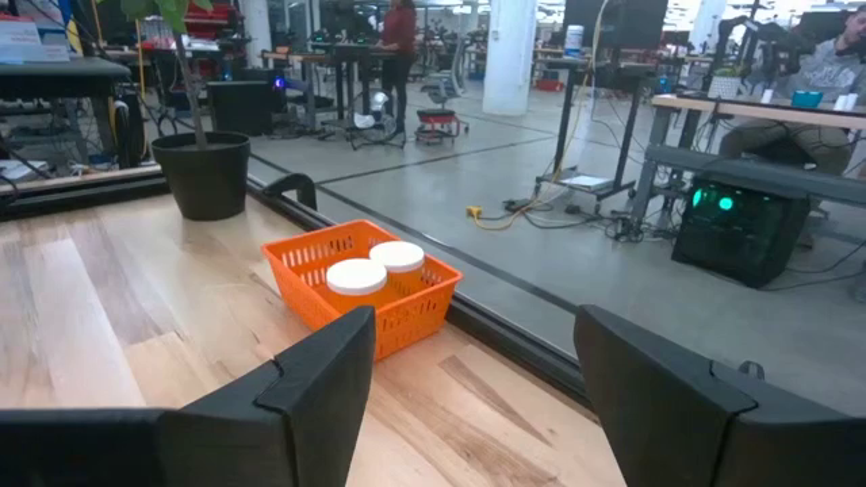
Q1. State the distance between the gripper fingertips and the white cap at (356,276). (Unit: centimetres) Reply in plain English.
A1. 23.1 centimeters in a straight line.

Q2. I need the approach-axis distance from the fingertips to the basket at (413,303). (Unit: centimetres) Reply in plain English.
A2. Around 20.0 centimeters to go.

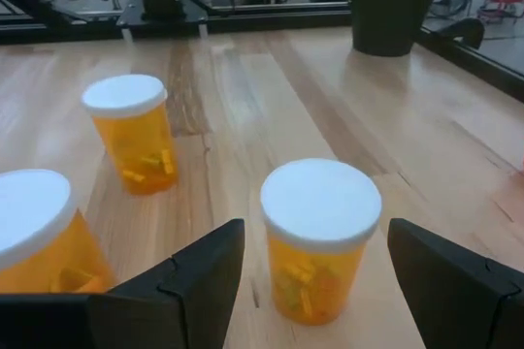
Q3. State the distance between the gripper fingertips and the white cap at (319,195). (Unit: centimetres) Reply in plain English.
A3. 1.5 centimeters in a straight line.

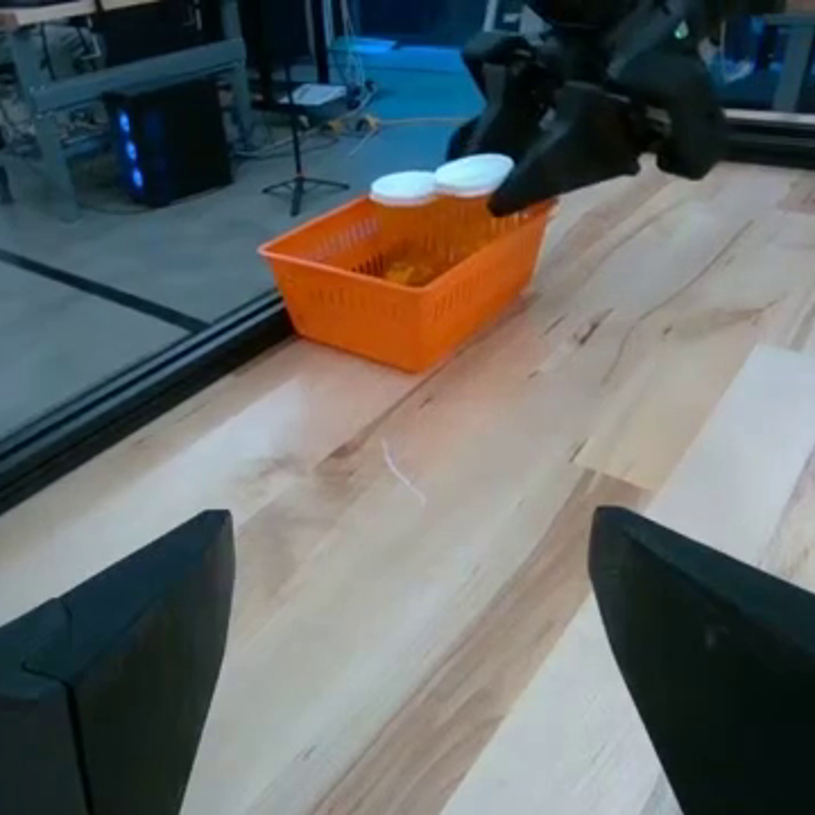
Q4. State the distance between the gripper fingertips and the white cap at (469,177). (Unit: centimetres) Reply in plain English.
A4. 33.9 centimeters in a straight line.

